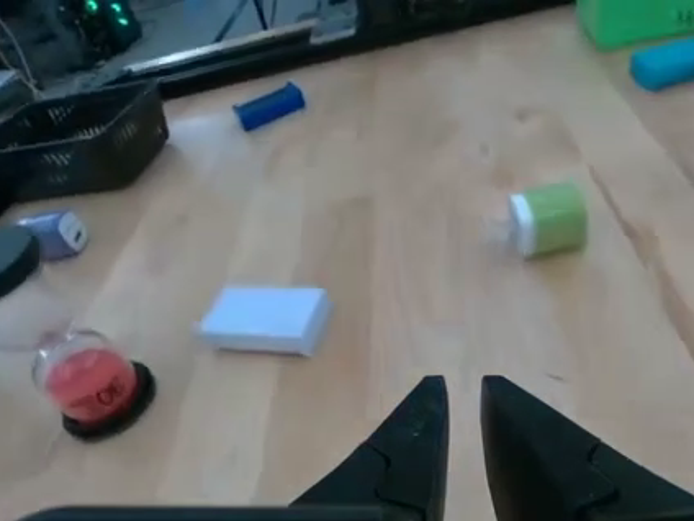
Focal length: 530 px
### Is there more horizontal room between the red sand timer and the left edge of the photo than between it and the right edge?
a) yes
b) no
b) no

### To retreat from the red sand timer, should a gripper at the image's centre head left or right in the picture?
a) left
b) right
b) right

